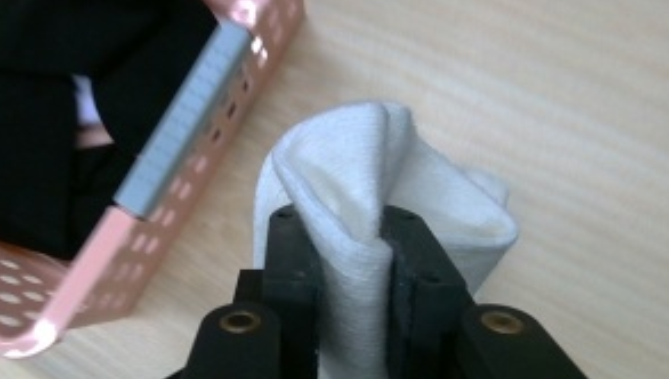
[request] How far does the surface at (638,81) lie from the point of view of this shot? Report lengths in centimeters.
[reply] approximately 25.4cm
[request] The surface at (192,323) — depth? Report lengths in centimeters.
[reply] approximately 24.1cm
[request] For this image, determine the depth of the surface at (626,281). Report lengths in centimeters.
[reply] approximately 23.4cm
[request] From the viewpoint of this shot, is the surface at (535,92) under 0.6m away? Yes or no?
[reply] yes
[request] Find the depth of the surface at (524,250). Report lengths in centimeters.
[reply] approximately 23.9cm
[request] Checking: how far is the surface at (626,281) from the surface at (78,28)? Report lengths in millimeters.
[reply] approximately 293mm
